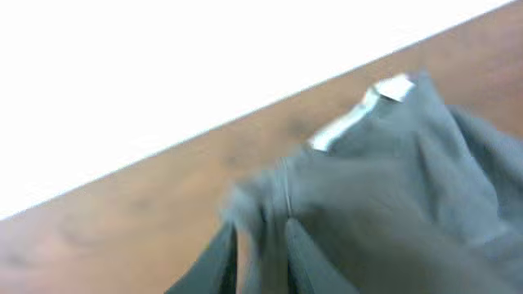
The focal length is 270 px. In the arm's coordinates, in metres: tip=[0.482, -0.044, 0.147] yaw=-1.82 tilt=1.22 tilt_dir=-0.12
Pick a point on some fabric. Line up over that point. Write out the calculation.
Fabric: pixel (386, 215)
Spot straight below the gripper: below the image
Gap right in the image: about 0.064 m
Gap up in the image: about 0.075 m
Image right, in the arm's axes = (cos(yaw), sin(yaw)) = (cos(-1.82), sin(-1.82)) = (-0.247, -0.969)
Image up, in the arm's axes = (-sin(yaw), cos(yaw)) = (0.969, -0.247)
Move = gap right * image right + gap up * image up = 0.064 * (-0.247, -0.969) + 0.075 * (0.969, -0.247) = (0.057, -0.081) m
New position = tip + move = (0.482, -0.044) + (0.057, -0.081) = (0.539, -0.125) m
Distance to move = sqrt(0.057^2 + (-0.081)^2) = 0.099 m
Already lined up (within 0.02 m)? 0.099 >= 0.02, so no
